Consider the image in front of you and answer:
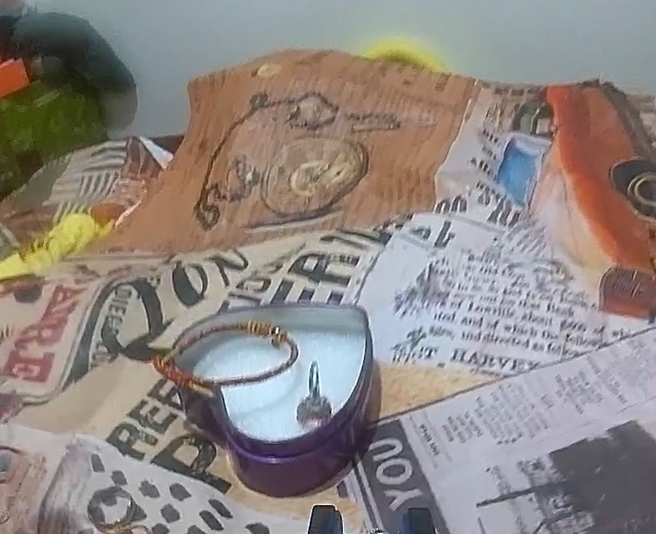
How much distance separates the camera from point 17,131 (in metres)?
1.435

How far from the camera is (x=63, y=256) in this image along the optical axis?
2.126 ft

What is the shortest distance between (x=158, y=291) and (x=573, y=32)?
1.300m

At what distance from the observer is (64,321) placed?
0.360m

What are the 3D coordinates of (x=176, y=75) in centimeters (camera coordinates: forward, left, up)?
(166.5, 49.3, 64.7)

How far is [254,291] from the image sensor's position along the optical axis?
34.6cm

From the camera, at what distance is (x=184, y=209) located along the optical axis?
666 millimetres

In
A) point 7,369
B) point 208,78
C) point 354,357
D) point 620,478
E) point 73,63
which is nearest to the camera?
point 620,478

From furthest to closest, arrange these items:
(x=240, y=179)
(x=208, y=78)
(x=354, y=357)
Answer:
1. (x=208, y=78)
2. (x=240, y=179)
3. (x=354, y=357)

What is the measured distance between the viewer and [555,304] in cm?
30.9

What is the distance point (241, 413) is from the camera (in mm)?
221

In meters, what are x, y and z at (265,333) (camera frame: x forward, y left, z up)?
(0.277, 0.032, -0.034)

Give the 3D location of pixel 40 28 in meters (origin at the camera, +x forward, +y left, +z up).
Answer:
(1.396, 0.875, 0.789)

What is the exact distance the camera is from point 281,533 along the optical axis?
7.94 inches

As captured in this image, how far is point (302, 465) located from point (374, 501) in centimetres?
3.4

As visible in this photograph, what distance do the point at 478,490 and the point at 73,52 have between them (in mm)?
1750

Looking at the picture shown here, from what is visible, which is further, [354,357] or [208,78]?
[208,78]

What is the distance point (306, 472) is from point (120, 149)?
1074 mm

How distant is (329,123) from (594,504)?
0.581 m

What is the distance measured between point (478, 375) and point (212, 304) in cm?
17.2

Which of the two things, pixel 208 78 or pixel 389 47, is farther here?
pixel 389 47

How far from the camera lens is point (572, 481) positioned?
20.3cm

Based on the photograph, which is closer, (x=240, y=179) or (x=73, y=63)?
(x=240, y=179)
